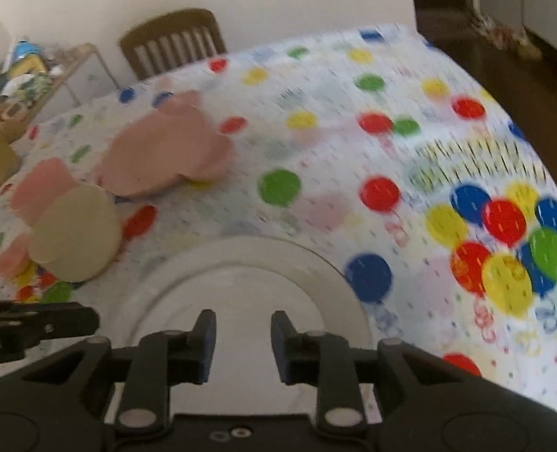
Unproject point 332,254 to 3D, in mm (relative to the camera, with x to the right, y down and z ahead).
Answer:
(46, 24, 294)

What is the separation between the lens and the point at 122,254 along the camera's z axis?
357 mm

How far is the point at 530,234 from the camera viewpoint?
0.252m

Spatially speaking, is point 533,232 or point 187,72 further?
point 187,72

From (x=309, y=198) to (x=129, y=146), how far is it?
11.75 inches

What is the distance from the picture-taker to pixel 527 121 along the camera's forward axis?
139.6 centimetres

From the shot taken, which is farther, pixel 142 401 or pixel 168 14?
pixel 168 14

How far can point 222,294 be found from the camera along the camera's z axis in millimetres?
260

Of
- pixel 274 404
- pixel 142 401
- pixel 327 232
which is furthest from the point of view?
pixel 327 232

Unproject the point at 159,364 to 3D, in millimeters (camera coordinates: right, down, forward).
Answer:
(-28, 33, 74)

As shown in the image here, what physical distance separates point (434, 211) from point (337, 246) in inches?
3.82

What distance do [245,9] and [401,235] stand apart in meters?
1.208

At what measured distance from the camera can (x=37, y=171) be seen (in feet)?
1.500

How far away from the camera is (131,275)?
0.334m

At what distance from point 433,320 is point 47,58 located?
1.522 metres

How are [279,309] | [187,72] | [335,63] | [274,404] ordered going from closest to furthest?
[274,404] < [279,309] < [335,63] < [187,72]

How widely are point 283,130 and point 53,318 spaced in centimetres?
34.3

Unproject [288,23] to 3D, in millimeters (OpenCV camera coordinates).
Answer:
(55, -781, 1188)

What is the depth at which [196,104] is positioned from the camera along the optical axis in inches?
19.31

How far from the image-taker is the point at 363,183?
13.29 inches

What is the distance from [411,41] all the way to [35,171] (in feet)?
2.204

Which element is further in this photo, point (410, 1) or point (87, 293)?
point (410, 1)

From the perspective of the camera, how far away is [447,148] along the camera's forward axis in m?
0.341
